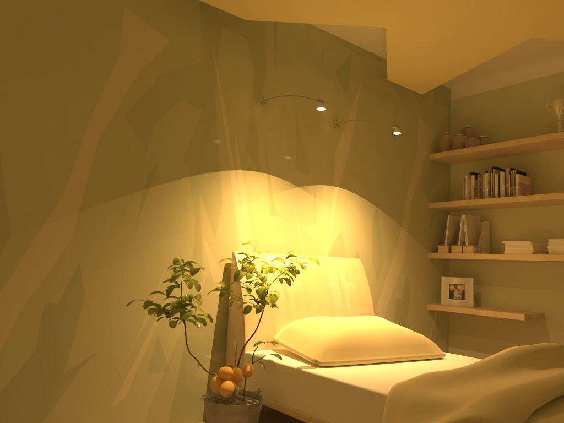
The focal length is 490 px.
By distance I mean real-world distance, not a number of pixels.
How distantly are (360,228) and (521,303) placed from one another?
1.34 meters

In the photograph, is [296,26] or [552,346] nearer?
[552,346]

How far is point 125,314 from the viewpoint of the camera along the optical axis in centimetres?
232

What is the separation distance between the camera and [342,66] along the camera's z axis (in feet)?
11.0

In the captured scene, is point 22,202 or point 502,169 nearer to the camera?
point 22,202

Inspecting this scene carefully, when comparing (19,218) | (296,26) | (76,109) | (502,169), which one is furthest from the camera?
(502,169)

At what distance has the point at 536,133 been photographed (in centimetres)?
362

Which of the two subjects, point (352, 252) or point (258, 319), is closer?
point (258, 319)

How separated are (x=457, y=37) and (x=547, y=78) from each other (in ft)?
4.17

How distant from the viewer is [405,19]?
259 centimetres

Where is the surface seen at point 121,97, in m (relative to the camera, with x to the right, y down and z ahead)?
(-0.77, -0.55, 2.36)

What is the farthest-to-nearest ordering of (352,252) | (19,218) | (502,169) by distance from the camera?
1. (502,169)
2. (352,252)
3. (19,218)

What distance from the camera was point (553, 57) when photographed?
3507 mm

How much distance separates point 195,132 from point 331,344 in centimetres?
129

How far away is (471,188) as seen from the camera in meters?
3.74

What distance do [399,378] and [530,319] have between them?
1731mm

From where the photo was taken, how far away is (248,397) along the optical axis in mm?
2206

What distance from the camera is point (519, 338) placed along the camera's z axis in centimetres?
356

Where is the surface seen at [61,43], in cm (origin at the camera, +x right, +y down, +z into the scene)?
(-99, -75, 220)

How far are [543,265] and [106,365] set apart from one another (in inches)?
116

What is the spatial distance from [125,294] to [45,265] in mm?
384

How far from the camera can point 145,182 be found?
241cm

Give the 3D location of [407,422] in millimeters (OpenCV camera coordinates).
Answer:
(407, 686, 1587)
